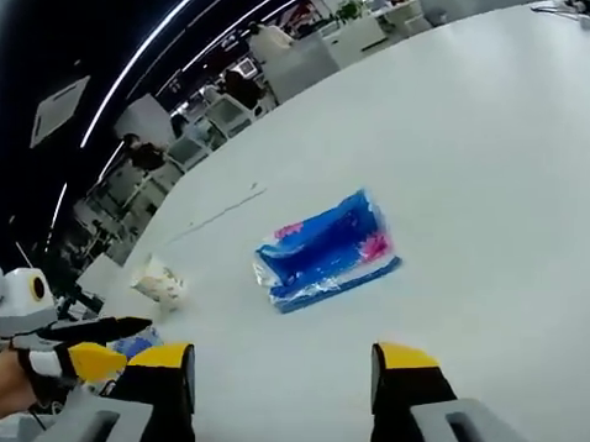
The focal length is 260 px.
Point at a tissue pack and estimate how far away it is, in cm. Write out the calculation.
Location: (326, 250)
Endpoints: (262, 286), (386, 225)
Size in pixels = √((386 − 262)² + (286 − 225)²) = 138 px
Real size ≈ 13.7 cm
Depth = focal length × real size ÷ size in pixels = 260 × 13.7 ÷ 138 = 25.8 cm
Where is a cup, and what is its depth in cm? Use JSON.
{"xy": [161, 280], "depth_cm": 36.3}
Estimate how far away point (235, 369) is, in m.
0.233
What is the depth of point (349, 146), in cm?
38.5
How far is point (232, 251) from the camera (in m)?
0.397
